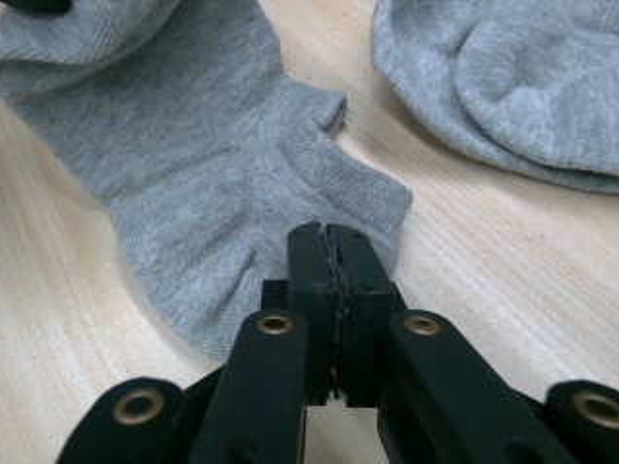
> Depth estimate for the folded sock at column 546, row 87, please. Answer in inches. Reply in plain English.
In camera coordinates, the folded sock at column 546, row 87 has a depth of 5.3 in.
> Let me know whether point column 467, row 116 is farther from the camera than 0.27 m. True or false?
false
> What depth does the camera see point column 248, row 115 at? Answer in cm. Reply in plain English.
The z-distance from the camera to point column 248, row 115 is 12.6 cm.
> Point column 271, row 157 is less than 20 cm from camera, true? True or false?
true
